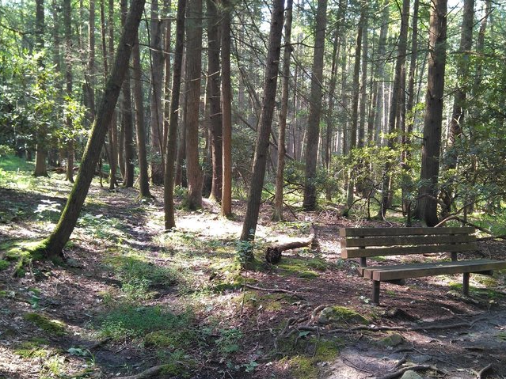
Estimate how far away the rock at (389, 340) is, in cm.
474.2
